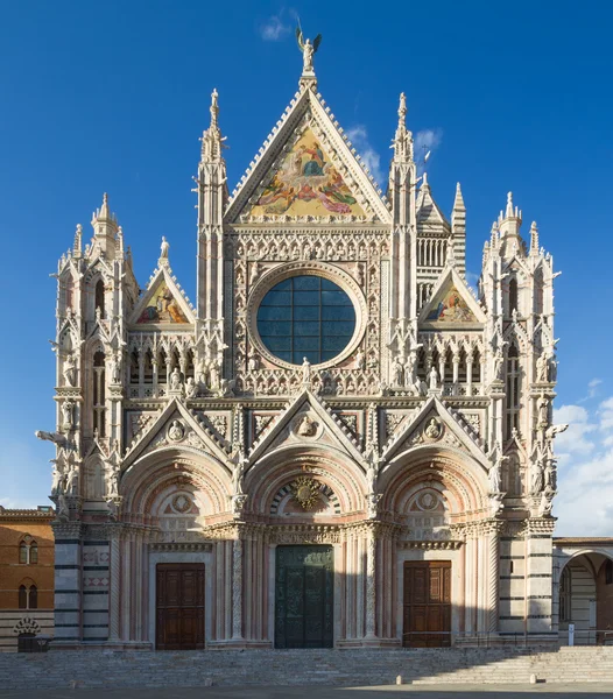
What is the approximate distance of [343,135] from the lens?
37594mm

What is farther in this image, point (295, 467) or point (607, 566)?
point (607, 566)

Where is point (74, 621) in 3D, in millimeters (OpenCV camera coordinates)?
(-7151, 8370, 34156)

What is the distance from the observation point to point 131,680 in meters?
30.2

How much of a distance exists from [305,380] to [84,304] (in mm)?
7758

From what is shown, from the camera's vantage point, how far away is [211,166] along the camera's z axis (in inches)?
1476

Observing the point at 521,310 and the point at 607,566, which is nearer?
the point at 521,310

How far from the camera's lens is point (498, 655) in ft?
104

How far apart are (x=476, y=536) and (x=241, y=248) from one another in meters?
12.1

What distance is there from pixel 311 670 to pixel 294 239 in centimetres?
1405

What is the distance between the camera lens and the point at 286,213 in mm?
37375

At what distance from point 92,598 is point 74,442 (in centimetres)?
491

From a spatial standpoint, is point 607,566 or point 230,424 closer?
point 230,424

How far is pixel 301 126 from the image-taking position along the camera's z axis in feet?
125

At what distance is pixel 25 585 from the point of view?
47.2 meters

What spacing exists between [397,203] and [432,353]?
524 cm

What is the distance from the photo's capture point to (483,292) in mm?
37406

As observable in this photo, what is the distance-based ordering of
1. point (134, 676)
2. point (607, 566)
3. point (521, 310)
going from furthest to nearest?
point (607, 566) > point (521, 310) > point (134, 676)

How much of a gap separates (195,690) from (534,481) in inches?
496

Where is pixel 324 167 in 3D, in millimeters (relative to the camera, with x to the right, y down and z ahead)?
(614, -6195, 37719)

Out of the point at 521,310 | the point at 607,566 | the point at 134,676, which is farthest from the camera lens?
the point at 607,566

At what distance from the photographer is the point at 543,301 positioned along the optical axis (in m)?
36.5

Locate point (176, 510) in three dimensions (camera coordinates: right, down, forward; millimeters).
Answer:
(-4169, 5178, 35625)
